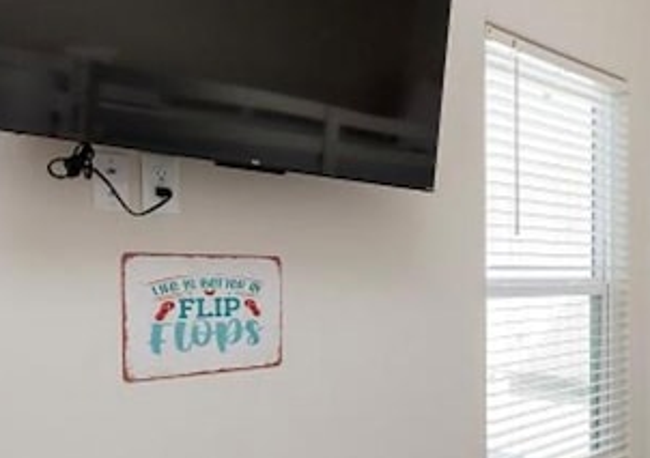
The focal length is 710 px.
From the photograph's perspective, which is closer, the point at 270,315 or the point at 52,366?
the point at 52,366

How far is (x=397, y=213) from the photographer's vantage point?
1845 mm

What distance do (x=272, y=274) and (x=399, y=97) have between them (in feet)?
1.62

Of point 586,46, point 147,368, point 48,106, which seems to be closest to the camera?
point 48,106

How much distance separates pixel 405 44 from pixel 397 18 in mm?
59

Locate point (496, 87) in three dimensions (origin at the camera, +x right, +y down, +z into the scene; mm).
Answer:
(518, -428, 2093)

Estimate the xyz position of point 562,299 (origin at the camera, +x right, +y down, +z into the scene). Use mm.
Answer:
(819, 244, 2321)

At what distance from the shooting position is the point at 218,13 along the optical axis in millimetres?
1368

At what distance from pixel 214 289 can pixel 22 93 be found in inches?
20.9

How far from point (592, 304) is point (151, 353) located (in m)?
1.63

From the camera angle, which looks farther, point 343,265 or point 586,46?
point 586,46

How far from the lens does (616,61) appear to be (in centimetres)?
247

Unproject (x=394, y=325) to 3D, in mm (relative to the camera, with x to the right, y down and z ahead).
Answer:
(187, 255, 1834)

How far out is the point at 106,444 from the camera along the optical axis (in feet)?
4.66

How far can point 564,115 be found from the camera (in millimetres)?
2343

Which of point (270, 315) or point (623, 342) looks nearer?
point (270, 315)

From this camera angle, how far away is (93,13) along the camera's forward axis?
125 cm

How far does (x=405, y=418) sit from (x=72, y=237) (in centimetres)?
93

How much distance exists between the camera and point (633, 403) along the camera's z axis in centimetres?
252

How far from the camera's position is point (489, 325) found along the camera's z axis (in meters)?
2.07

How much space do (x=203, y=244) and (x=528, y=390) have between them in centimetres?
121

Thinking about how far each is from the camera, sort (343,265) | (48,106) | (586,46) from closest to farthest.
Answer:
(48,106)
(343,265)
(586,46)

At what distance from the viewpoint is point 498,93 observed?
2.10 metres
